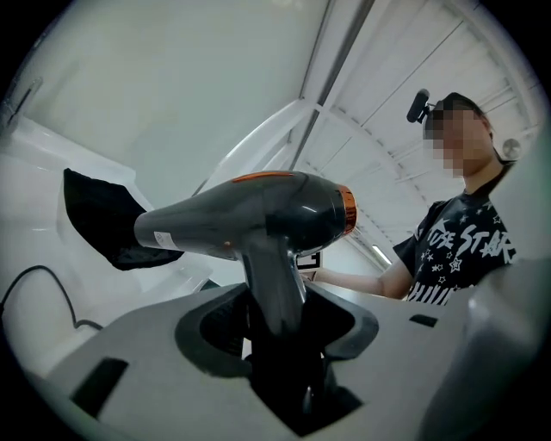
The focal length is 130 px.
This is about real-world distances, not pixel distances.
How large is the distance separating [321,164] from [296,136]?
99.9 centimetres

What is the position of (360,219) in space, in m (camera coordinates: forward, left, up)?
(3.185, -2.310, 0.008)

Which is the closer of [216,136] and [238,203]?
[238,203]

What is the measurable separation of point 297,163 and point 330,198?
327.0 cm

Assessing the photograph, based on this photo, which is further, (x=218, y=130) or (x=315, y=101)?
(x=315, y=101)

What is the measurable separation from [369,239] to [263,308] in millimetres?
4717

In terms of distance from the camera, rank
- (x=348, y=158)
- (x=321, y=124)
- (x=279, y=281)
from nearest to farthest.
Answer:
(x=279, y=281), (x=321, y=124), (x=348, y=158)

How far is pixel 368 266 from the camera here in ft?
14.490

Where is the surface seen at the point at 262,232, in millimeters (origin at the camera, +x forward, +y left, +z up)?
(96, 10, -9)

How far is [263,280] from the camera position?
0.085 m

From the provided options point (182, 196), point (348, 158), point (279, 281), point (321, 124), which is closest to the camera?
point (279, 281)

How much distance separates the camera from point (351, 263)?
438.5 cm

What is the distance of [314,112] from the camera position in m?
1.569

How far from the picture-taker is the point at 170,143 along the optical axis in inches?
20.47

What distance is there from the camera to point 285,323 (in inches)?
2.80

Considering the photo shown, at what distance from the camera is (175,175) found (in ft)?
2.345

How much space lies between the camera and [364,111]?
1.191 metres

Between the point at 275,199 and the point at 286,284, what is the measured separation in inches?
2.44

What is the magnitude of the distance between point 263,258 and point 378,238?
4.377m

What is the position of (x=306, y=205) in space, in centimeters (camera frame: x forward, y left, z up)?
(9.7, -2.3, 1.1)

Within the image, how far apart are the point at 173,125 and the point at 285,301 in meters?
0.820

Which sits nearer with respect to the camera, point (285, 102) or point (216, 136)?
point (216, 136)

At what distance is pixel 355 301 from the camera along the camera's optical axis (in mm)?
68
